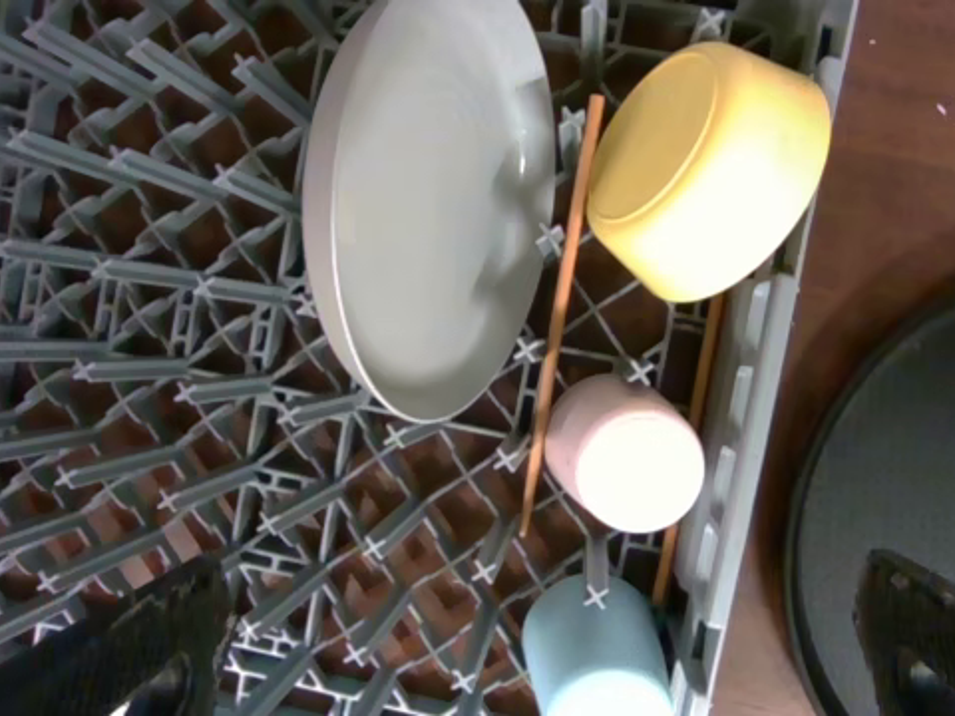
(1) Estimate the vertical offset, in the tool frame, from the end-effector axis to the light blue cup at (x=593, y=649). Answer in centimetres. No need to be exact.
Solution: Down: 18 cm
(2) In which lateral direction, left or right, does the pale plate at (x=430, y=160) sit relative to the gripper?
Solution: Left
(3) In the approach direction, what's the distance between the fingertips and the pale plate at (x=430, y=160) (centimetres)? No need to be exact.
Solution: Roughly 23 cm
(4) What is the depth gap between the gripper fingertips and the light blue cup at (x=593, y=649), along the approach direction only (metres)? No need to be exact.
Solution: Roughly 0.14 m
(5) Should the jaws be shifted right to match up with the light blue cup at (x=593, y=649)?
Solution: Yep
